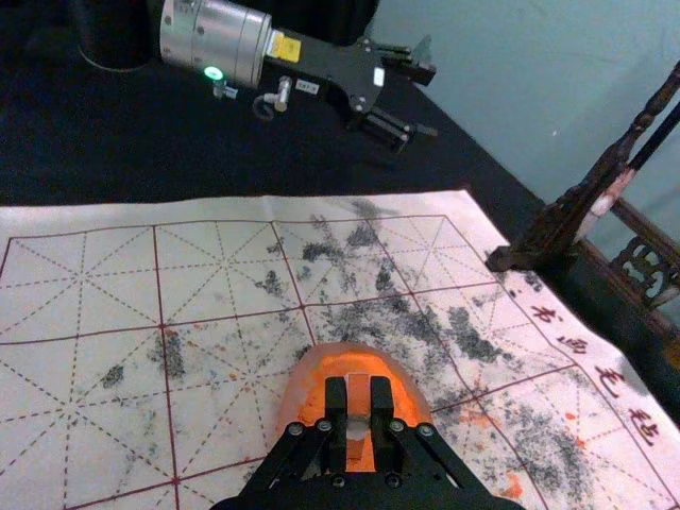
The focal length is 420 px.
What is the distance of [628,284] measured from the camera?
1.086ft

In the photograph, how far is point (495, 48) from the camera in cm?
58.8

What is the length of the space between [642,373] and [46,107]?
61.5cm

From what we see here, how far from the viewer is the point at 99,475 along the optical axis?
0.685 ft

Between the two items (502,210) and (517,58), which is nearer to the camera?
(502,210)

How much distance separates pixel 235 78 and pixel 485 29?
17.49 inches

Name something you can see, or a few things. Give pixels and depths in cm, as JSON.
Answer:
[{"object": "small block", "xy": [358, 396], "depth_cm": 15.1}]

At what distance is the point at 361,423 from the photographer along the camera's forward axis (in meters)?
0.150

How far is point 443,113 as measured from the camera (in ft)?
2.228

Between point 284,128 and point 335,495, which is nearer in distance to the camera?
point 335,495

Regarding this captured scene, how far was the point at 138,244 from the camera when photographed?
0.324 metres

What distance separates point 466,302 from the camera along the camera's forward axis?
1.196ft

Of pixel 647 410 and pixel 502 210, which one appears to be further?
pixel 502 210

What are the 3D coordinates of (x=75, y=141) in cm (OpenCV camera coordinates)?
(-25.2, -10.9, 40.0)

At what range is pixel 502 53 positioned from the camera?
0.579m

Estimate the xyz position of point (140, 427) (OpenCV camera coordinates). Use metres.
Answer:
(-0.108, 0.095, 0.229)

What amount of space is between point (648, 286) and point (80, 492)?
394mm

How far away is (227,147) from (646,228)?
39.3 cm
